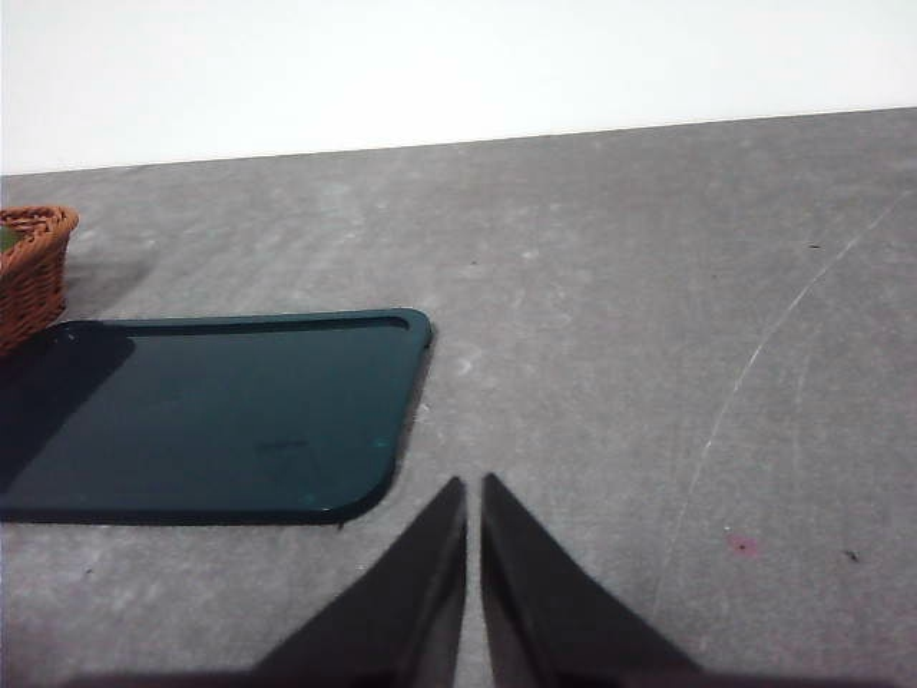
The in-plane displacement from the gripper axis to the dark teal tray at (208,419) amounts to 13.5 centimetres to the left and 8.6 centimetres down.
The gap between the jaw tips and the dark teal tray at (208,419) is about 25.1 centimetres.
